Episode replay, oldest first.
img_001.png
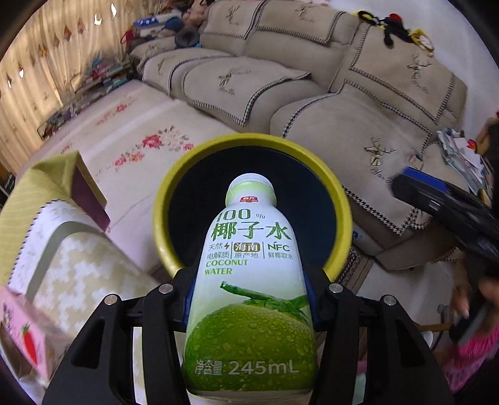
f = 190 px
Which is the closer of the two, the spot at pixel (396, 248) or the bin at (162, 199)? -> The bin at (162, 199), I think.
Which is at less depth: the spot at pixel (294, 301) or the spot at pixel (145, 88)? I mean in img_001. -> Closer: the spot at pixel (294, 301)
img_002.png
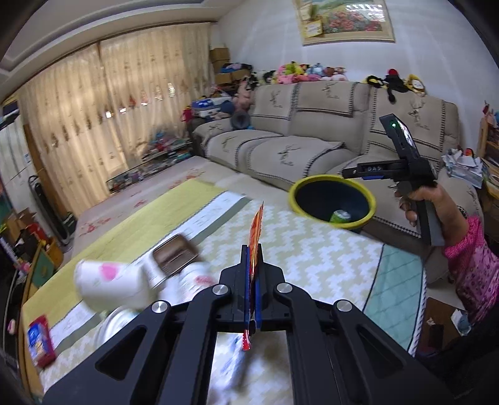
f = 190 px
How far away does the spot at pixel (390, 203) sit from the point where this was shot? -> Its depth is about 73.3 cm.
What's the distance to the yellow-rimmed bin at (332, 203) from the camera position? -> The yellow-rimmed bin at (332, 203) sits about 56.6 cm away.
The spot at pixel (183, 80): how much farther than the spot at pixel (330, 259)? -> It's 200.7 cm farther away.
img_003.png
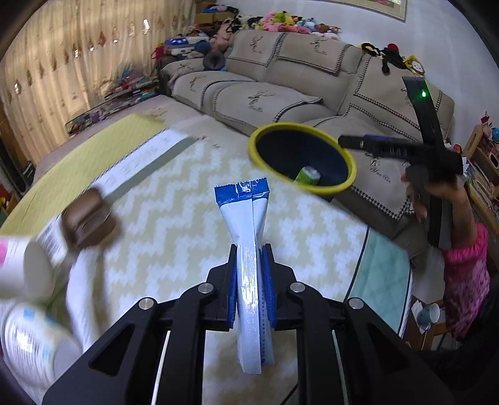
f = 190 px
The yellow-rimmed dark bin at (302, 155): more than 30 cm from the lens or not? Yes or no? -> Yes.
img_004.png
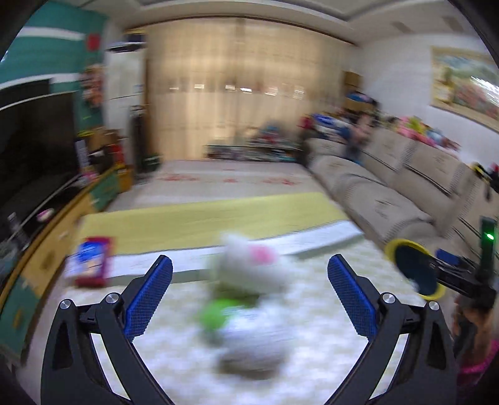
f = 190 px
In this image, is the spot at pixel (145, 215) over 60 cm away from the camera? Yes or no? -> No.
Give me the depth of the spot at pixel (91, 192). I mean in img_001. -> Maybe 34.7 cm.
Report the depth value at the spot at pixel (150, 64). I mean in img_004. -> Estimated at 190.0 cm.
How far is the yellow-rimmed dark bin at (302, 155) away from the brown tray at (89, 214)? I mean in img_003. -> Straight line: 48.1 cm.
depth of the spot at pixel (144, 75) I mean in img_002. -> About 189.9 cm from the camera.
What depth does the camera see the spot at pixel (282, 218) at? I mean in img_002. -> It's about 35.2 cm away.
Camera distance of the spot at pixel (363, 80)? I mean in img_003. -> It's roughly 93.8 cm from the lens.
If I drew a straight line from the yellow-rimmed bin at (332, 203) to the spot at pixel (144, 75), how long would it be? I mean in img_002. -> Around 280.8 cm, point to point.
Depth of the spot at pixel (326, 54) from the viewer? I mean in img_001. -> It's roughly 79.7 cm from the lens.
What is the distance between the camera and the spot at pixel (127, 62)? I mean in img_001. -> I'd estimate 141.9 cm.
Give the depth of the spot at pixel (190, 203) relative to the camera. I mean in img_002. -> About 42.3 cm.
